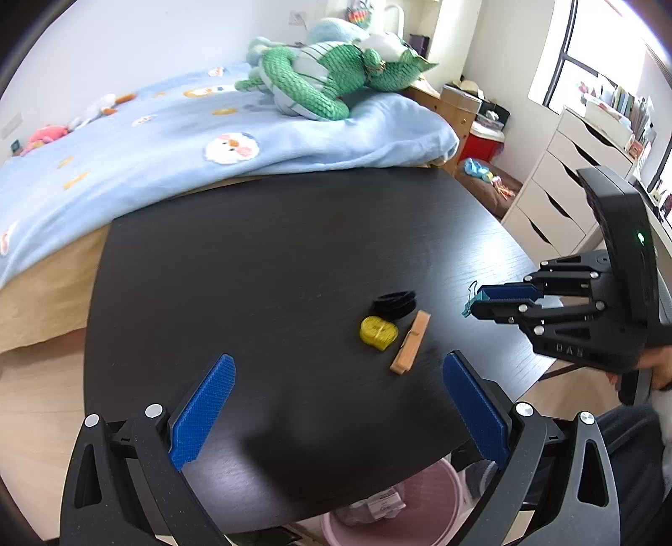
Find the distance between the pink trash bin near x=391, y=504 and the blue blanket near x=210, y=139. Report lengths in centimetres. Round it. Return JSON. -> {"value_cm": 73}
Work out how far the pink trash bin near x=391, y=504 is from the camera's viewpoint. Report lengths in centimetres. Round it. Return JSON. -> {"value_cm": 36}
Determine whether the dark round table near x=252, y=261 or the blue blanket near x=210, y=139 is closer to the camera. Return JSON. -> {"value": "dark round table"}
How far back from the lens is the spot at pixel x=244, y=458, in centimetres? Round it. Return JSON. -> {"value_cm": 15}
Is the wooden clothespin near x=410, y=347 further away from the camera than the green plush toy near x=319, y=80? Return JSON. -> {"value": false}
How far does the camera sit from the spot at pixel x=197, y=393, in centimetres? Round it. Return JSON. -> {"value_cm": 8}
